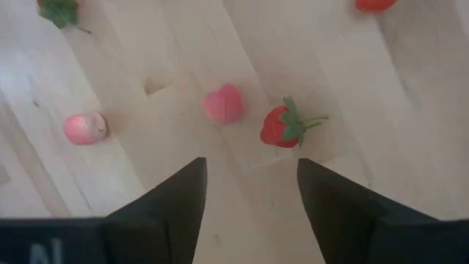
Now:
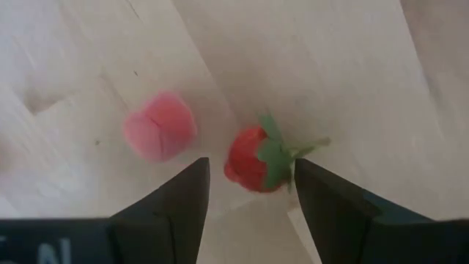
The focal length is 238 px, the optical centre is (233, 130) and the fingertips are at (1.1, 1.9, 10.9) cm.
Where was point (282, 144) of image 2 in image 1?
[298, 118]
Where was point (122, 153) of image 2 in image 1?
[198, 121]
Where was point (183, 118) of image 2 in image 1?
[237, 100]
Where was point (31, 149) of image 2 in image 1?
[143, 116]
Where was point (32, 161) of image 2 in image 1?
[142, 124]
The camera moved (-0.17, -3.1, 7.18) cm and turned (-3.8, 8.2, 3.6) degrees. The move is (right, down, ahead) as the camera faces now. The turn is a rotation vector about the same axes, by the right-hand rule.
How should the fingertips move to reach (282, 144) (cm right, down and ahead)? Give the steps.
Same point in image 1: (298, 118)
Lens distortion: small
Corrected for the turn = (298, 118) rotated by (3.8, -8.2, -3.6) degrees = (261, 100)
Parallax in y = 100 - 144 = -44 px
Pixels from centre = 100 - 130 = -30 px
Depth = (focal length · move down - pixels from centre · move ahead) / parallax = (238 · (-3.1) - (-30) · 7.18) / (-44) = (-737.8 - (-215.4)) / (-44) = -522.4 / (-44) = 11.9 cm
Right of the camera = (x - centre x) · depth / focal length = (282 - 233) · 11.9 / 238 = 2.5 cm
Down from the camera = (y - centre y) · depth / focal length = (144 - 130) · 11.9 / 238 = 0.7 cm
Offset = (right, down, depth) - fingertips = (2.5, 0.7, 11.9) - (1.1, 1.9, 10.9) = (1.4, -1.2, 1.0) cm
Between the fingers? maybe
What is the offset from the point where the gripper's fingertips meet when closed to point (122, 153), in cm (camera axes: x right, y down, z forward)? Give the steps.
Same point in image 1: (198, 121)
Lens distortion: small
Corrected for the turn = (198, 121) rotated by (3.8, -8.2, -3.6) degrees = (161, 108)
Parallax in y = 108 - 153 = -45 px
Pixels from centre = 108 - 130 = -22 px
Depth = (focal length · move down - pixels from centre · move ahead) / parallax = (238 · (-3.1) - (-22) · 7.18) / (-45) = (-737.8 - (-157.96)) / (-45) = -579.84 / (-45) = 12.9 cm
Right of the camera = (x - centre x) · depth / focal length = (122 - 233) · 12.9 / 238 = -6.0 cm
Down from the camera = (y - centre y) · depth / focal length = (153 - 130) · 12.9 / 238 = 1.2 cm
Offset = (right, down, depth) - fingertips = (-6.0, 1.2, 12.9) - (1.1, 1.9, 10.9) = (-7.1, -0.7, 2.0) cm
Between the fingers? no
